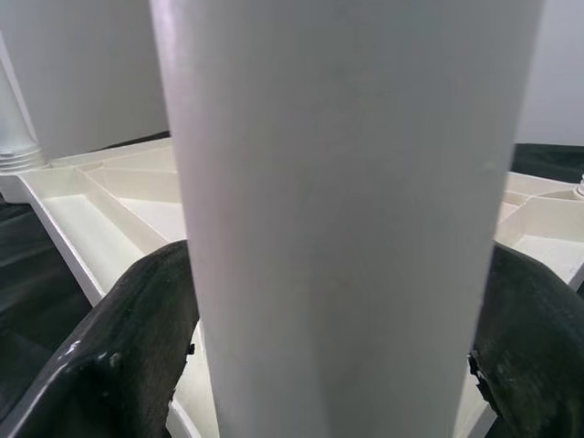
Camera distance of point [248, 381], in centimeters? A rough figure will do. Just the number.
6
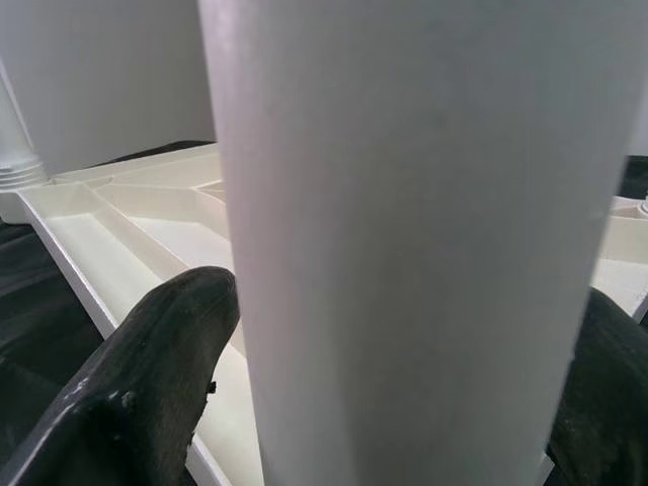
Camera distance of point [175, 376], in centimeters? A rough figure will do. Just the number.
6
